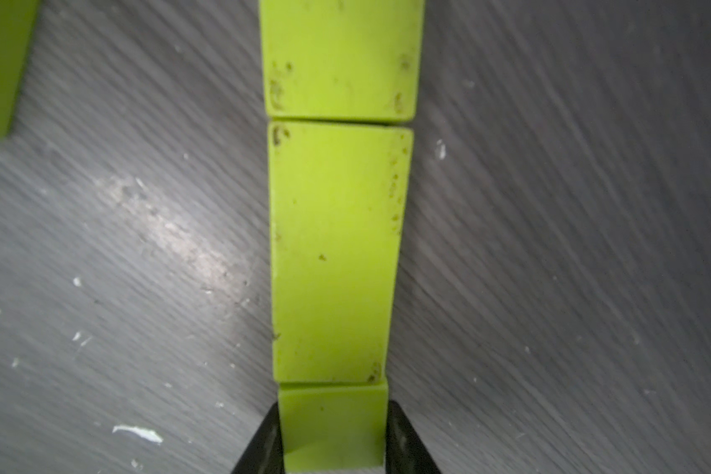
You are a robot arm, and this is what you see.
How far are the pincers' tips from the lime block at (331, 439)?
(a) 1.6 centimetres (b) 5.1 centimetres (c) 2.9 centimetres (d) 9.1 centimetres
a
